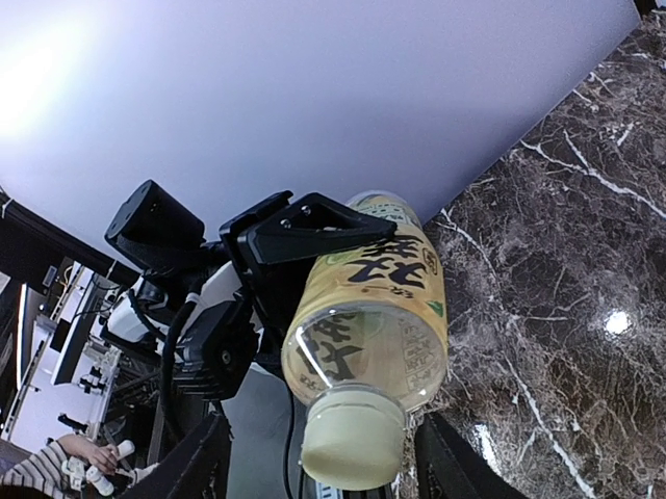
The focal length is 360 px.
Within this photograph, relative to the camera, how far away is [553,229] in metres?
0.349

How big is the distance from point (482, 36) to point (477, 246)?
292 millimetres

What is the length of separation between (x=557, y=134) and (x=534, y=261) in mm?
191

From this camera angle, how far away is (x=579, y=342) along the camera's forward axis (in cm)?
26.9

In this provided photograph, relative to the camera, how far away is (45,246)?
660 millimetres

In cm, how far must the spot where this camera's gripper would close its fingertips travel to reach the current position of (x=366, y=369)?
3.0

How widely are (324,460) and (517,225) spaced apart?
399 millimetres

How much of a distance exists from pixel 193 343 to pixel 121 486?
832 mm

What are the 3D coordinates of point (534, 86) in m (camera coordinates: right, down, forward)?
(0.322, -0.250, 0.439)

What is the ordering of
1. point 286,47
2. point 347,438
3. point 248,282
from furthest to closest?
point 286,47 > point 248,282 > point 347,438

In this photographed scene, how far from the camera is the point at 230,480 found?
0.260ft

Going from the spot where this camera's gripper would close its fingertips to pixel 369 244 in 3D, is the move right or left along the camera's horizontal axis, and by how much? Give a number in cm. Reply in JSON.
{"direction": "right", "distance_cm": 2.3}

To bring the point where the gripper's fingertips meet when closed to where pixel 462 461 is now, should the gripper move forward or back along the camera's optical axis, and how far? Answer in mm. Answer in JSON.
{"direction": "back", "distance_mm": 29}

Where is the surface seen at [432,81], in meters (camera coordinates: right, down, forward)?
(0.151, -0.234, 0.440)

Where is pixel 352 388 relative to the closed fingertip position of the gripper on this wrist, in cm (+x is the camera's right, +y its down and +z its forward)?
(0.8, -1.2, 0.4)

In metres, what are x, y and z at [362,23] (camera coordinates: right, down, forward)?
(0.050, -0.288, 0.388)

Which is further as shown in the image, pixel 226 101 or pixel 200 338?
pixel 226 101

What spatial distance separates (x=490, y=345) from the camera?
0.350m

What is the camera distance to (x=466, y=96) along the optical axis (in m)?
0.453

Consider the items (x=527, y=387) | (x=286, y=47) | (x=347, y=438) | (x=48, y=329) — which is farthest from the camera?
(x=48, y=329)

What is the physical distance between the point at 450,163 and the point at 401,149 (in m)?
0.086

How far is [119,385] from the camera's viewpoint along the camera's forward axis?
9.481 ft

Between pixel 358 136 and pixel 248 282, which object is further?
pixel 358 136

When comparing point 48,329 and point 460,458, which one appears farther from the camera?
point 48,329

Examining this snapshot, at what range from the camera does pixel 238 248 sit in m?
0.218

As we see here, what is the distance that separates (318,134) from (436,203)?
0.748 feet

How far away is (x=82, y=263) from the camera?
1.903 feet
